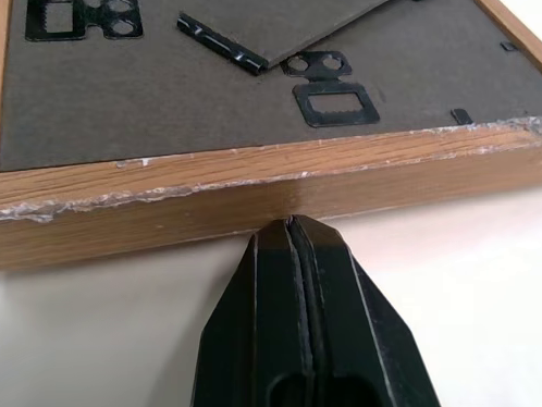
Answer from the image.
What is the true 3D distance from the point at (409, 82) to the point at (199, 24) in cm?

It comes to 6.2 cm.

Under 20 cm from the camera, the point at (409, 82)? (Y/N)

Y

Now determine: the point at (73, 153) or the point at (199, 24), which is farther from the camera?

Probably the point at (199, 24).

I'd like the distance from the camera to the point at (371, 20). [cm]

It's roughly 14.4 cm from the lens.

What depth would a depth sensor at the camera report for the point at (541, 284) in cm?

Maybe 12.3 cm.

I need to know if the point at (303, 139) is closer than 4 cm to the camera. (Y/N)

N

